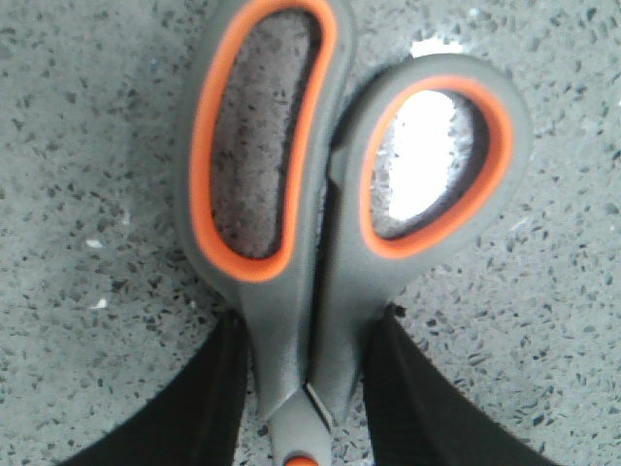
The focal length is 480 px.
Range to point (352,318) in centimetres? 11.4 centimetres
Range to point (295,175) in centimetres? 11.0 centimetres
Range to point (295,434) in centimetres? 11.5 centimetres
